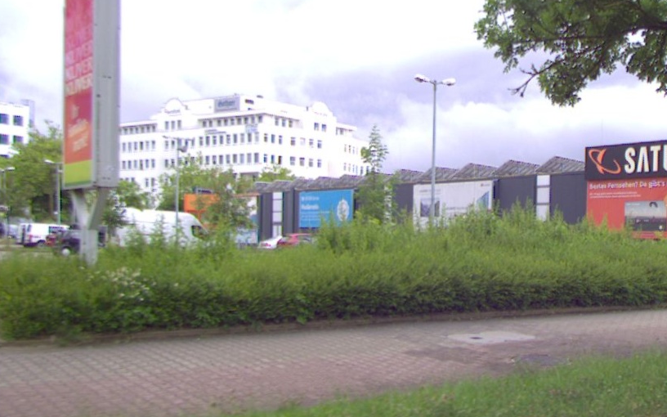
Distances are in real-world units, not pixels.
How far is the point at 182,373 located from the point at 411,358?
106 inches

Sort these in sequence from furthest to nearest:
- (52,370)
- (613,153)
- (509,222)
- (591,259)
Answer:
(613,153), (509,222), (591,259), (52,370)

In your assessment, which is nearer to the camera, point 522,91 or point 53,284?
point 53,284

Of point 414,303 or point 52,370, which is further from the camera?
point 414,303

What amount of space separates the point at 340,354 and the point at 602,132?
35.3 meters

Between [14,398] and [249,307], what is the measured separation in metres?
4.63

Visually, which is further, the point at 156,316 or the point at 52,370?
the point at 156,316

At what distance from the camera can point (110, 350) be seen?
9800 mm

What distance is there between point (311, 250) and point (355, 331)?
7.73 feet

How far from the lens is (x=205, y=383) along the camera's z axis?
26.6ft

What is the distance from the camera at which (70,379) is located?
8189mm

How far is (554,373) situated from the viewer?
7.31 m

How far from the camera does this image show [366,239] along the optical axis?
14.6 metres

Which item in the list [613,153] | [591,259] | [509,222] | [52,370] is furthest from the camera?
[613,153]

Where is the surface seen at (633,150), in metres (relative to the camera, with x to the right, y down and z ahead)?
(14.72, -2.81, 38.33)

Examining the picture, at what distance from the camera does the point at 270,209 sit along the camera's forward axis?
70.9 meters

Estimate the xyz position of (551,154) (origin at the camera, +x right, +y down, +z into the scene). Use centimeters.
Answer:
(1249, -304, 4540)

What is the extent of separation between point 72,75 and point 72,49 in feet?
1.09

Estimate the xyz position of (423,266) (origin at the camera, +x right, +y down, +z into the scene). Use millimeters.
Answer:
(1517, 949, 13622)

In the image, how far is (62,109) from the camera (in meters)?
12.1

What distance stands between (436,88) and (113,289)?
17125mm

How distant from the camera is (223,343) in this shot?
1033cm

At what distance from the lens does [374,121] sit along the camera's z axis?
2448 cm
